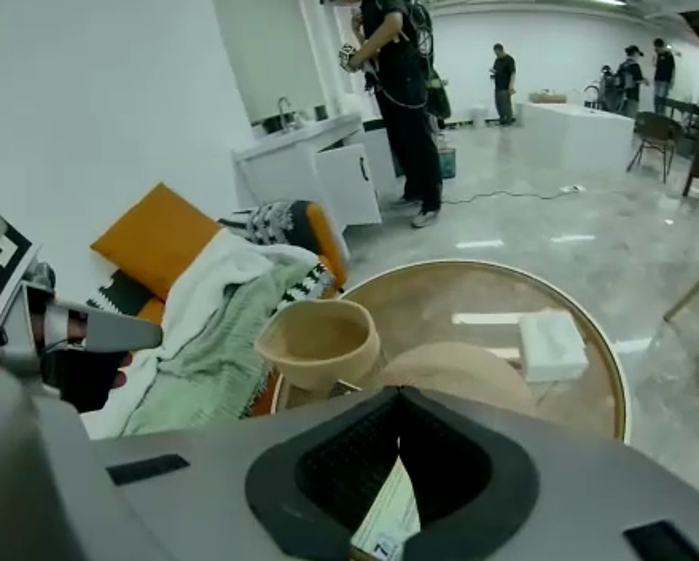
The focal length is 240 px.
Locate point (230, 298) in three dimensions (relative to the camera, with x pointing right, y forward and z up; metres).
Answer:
(-0.376, 0.745, -0.059)

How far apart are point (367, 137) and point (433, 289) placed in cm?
145.4

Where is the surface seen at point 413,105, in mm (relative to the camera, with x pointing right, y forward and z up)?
(340, 1191, 1036)

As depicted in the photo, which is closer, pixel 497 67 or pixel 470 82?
pixel 497 67

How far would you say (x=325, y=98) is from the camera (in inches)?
94.55

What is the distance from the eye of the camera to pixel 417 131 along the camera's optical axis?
1294 mm

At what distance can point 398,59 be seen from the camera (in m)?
1.03

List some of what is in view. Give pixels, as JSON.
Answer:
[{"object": "barcode", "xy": [389, 517]}]

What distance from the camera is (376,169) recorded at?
5.496 feet

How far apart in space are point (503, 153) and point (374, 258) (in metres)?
2.42

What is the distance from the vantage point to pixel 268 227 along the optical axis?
932 mm

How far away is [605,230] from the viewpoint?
96.4 cm

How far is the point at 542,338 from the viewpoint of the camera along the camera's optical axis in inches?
10.85

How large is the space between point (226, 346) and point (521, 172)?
263.6 cm

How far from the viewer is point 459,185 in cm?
194.9

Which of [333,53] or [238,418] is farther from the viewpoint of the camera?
[333,53]

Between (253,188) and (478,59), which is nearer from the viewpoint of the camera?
(253,188)

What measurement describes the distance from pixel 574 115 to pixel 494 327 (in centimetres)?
253.9
